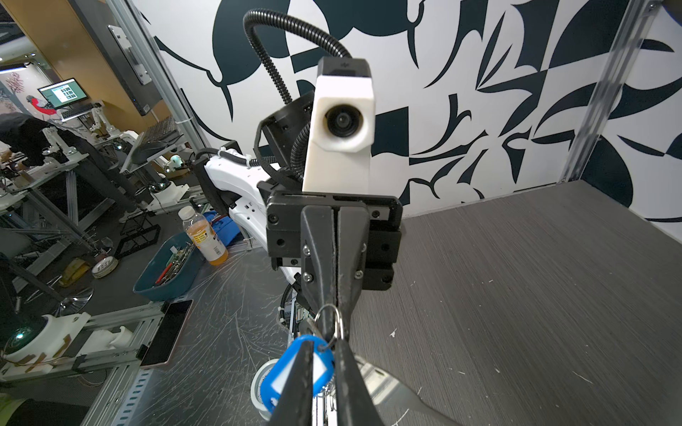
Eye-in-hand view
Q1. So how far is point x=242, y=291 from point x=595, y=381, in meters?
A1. 0.723 meters

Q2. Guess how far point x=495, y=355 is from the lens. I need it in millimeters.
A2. 426 millimeters

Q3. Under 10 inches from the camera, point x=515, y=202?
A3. Nope

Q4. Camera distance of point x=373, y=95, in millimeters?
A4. 117 millimeters

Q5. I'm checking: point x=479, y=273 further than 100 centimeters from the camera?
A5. Nope

